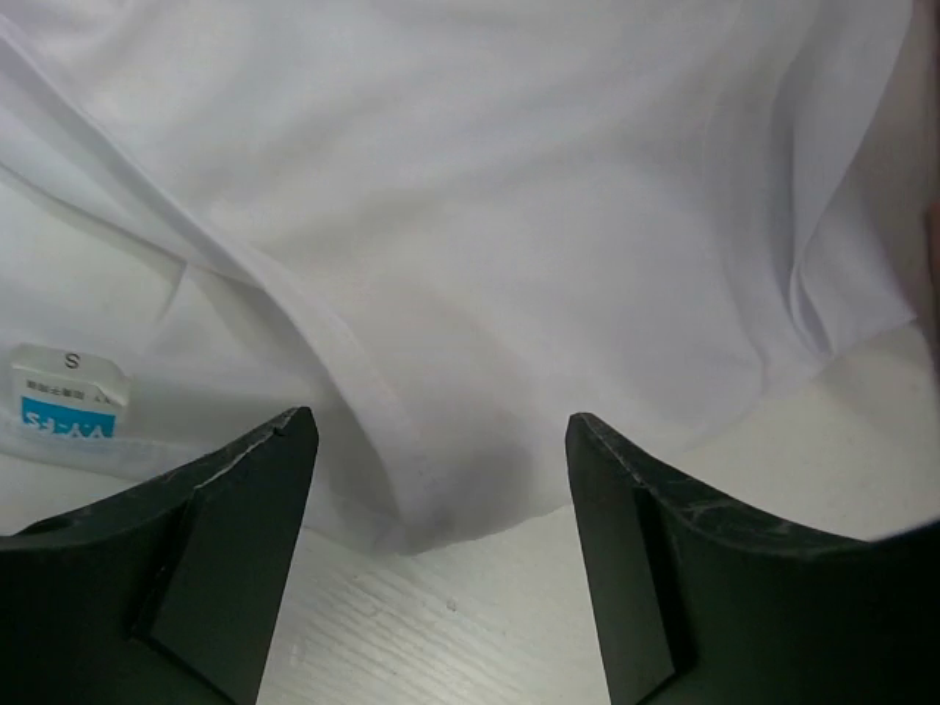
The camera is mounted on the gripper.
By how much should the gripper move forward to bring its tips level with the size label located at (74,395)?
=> 7 millimeters
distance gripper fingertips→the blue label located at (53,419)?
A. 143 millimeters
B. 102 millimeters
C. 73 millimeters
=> B
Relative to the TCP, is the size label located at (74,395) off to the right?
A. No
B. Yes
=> A
